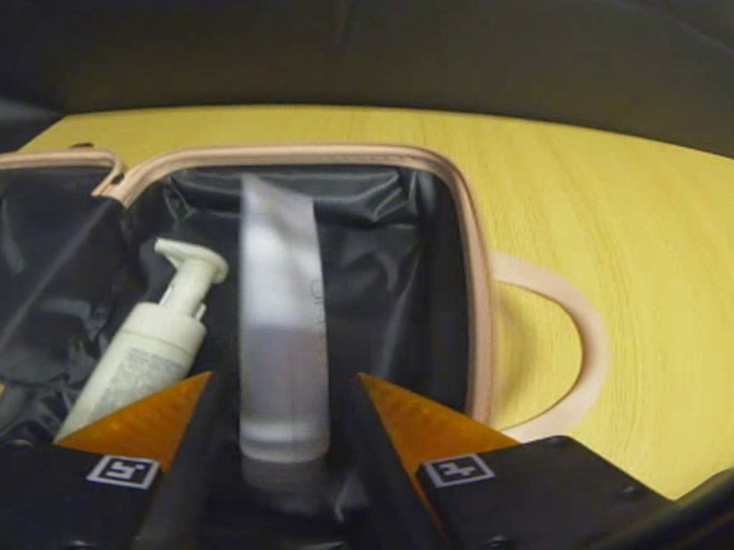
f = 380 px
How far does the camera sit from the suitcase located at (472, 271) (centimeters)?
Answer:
around 18.1 cm
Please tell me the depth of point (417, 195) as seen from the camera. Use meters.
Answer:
around 0.243 m
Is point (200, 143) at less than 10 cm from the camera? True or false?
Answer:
false
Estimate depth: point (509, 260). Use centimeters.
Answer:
around 20.6 cm
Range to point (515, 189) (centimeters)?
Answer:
around 31.0 cm
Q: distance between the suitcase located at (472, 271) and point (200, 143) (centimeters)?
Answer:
around 31.3 cm
